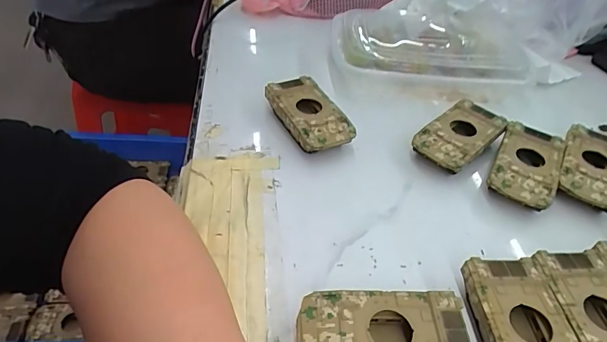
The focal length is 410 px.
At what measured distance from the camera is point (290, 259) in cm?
29.1

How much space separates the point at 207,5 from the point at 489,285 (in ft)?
1.905

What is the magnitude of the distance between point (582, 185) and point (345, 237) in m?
0.206

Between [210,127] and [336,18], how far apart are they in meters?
0.217

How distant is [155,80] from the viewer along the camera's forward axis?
2.817ft

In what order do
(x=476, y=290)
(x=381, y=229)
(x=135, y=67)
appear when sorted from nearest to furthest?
(x=476, y=290) → (x=381, y=229) → (x=135, y=67)

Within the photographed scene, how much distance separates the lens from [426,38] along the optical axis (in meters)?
0.477

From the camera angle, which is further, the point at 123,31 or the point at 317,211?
the point at 123,31

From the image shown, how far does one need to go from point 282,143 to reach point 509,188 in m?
0.195

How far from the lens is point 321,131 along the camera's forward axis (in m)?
0.363

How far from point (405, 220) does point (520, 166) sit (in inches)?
4.46

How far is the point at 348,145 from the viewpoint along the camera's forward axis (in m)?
0.377

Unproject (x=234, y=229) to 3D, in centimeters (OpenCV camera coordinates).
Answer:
(-5.0, 4.3, 29.9)

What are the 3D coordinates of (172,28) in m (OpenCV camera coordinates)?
(-0.226, -0.246, 0.711)

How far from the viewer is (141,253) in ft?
0.736

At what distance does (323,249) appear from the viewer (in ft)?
0.980

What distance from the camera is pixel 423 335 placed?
0.767ft

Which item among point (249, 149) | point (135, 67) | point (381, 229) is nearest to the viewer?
point (381, 229)

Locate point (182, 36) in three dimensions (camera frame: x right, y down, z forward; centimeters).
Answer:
(-21.4, -23.7, 72.9)

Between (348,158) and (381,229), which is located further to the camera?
(348,158)

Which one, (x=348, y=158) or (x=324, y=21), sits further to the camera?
(x=324, y=21)

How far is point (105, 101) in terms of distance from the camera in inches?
35.09

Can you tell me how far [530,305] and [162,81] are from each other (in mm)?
788
